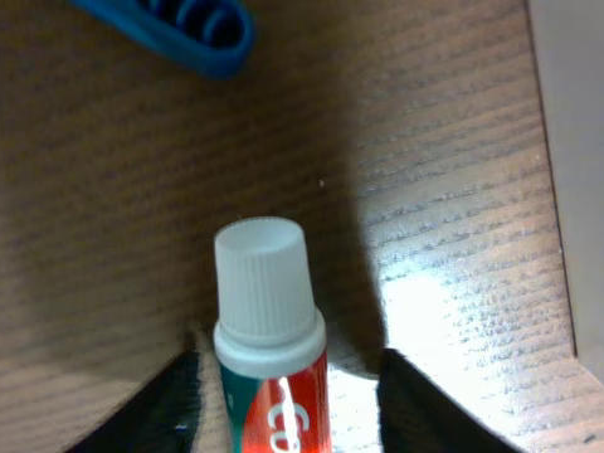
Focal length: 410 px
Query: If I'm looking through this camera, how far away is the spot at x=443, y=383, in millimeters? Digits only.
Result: 104
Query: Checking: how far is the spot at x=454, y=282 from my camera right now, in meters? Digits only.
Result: 0.095
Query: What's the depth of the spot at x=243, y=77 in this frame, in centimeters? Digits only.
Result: 7.5
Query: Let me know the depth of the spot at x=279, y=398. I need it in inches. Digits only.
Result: 2.8
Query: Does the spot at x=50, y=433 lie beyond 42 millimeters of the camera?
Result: Yes.
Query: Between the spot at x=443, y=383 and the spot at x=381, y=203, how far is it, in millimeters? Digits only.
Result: 52
